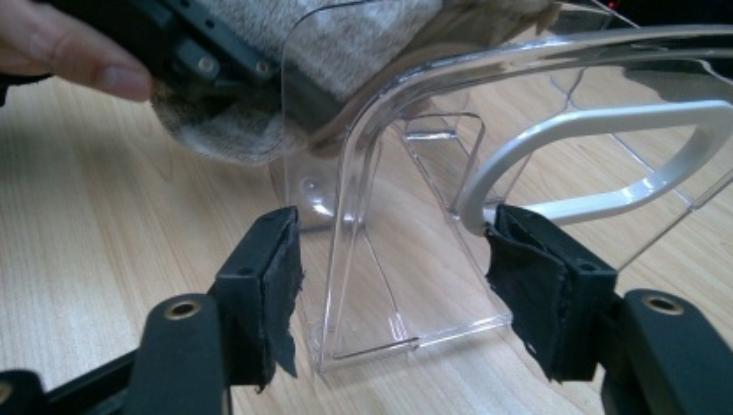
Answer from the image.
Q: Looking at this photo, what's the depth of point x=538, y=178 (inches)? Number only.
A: 11
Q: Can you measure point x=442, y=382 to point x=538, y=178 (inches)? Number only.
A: 7
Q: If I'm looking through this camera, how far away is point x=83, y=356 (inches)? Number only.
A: 6
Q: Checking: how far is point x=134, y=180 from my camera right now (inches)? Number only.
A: 9
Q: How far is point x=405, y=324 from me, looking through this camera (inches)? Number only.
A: 7
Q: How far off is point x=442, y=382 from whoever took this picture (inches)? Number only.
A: 7
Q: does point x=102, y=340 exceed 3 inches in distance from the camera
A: Yes
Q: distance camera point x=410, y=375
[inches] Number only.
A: 7
